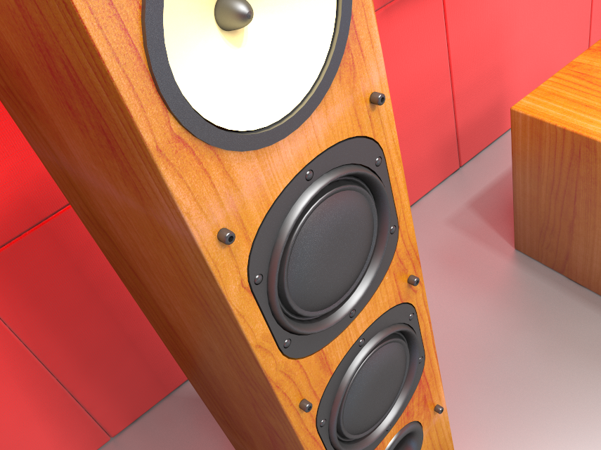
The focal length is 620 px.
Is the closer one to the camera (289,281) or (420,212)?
(289,281)

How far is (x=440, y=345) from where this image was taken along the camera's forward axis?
120 cm

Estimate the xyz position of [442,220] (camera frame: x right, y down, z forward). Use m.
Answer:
(0.32, -0.01, 1.43)

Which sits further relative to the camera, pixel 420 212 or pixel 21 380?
pixel 420 212

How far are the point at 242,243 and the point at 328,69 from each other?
0.44 feet

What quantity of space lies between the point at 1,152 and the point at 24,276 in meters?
0.21

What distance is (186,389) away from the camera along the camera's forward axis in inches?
50.0

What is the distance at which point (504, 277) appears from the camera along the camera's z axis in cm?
127

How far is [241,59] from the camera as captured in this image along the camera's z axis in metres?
0.40

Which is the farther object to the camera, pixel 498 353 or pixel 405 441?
pixel 498 353

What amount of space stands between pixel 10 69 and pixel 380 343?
408 millimetres

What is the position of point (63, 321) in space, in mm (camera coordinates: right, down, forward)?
(-396, 161, 1036)

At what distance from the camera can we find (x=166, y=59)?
0.33 m

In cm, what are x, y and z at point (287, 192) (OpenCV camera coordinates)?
(-1, -2, 44)

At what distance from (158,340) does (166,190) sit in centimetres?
88

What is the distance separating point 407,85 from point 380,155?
2.72ft

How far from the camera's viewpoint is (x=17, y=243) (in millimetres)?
927

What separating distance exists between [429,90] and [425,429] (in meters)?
0.79

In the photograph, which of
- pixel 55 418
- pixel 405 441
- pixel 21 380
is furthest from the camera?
pixel 55 418

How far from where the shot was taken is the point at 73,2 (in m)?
0.29

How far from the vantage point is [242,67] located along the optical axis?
1.30 ft

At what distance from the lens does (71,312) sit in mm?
1039

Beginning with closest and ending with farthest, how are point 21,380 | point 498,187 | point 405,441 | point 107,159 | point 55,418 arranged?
point 107,159 → point 405,441 → point 21,380 → point 55,418 → point 498,187
